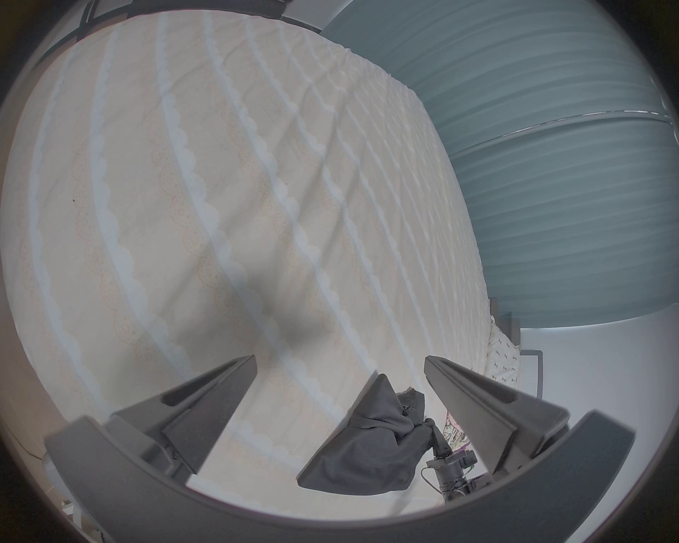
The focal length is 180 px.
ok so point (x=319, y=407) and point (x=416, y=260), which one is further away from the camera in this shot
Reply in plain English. In this photo, of point (x=319, y=407) and point (x=416, y=260), the more distant one is point (x=416, y=260).
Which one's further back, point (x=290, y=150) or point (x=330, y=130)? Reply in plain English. Of point (x=290, y=150) and point (x=330, y=130), the one with the larger depth is point (x=330, y=130).
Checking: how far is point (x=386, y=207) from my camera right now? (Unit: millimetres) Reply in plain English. The camera sees point (x=386, y=207) at a depth of 298 mm.
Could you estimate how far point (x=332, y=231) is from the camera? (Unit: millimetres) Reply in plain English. The camera's distance to point (x=332, y=231) comes out to 213 mm.
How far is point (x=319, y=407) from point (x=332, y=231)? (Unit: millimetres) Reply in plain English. From point (x=319, y=407) to point (x=332, y=231) it is 203 mm.
